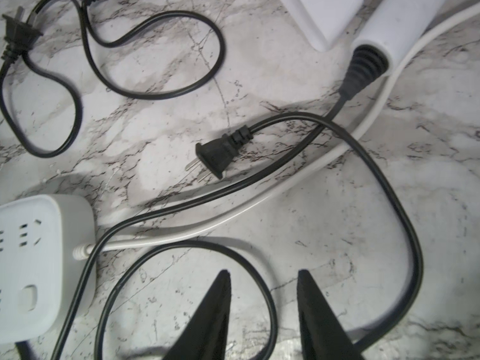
Is it correct to say that the black plug seen at column 22, row 35 sits nearer to the camera than the white socket block seen at column 25, row 271?
=> No
Sideways bump of the white socket block seen at column 25, row 271 with the gripper: trailing edge is left or right, camera view?
=> Right
Gripper shoves the black plug seen at column 22, row 35 sideways, camera view: which way does it go, left or right?
=> Left
If this picture were rotated 90 degrees clockwise, which of the black plug seen at column 22, row 35 or the white socket block seen at column 25, row 271 would be further left?
=> The white socket block
